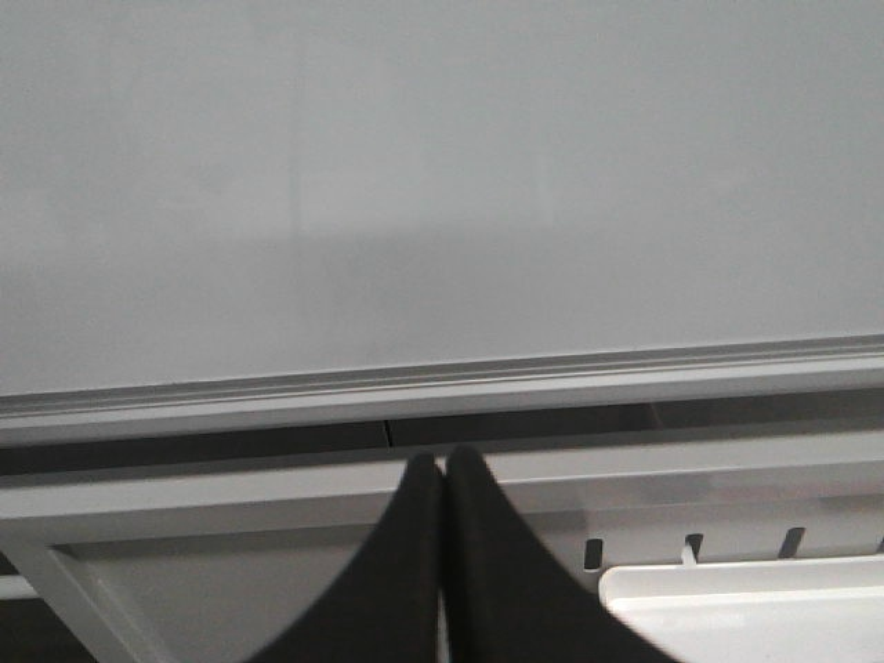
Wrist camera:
(1) In the left-right direction, how far is the white tray located at (746, 613) from the fingers? Give it in cm. Count left as positive.
Solution: -12.6
(2) How far are the tips of the gripper jaws from the whiteboard located at (442, 181)? Give it in cm.
Solution: 9.8
(3) By how much should the gripper move forward to bring its tips level with the white tray located at (746, 613)? Give it in cm.
Solution: 12.2
